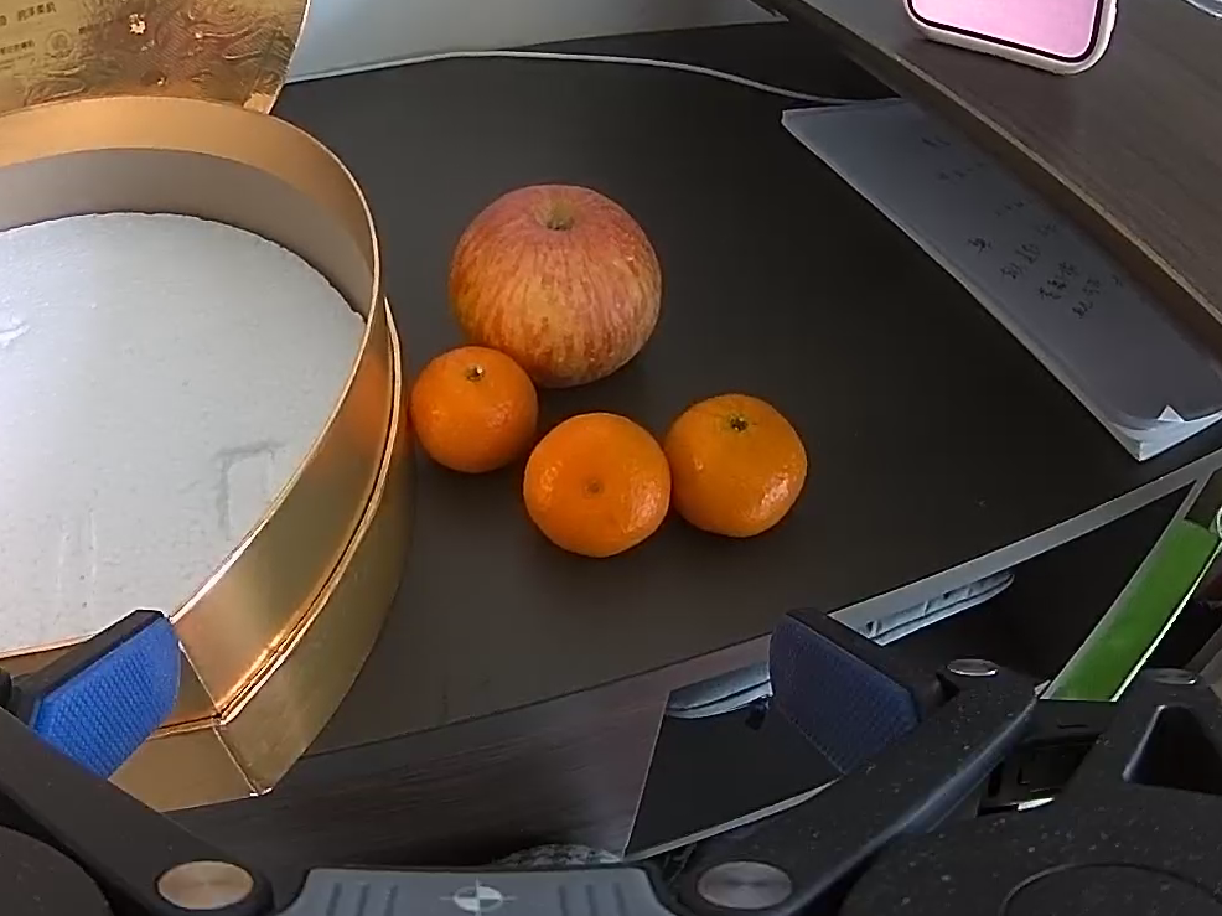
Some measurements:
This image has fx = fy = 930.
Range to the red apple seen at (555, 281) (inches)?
Depth: 12.3 inches.
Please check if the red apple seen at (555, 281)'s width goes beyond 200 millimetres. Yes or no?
no
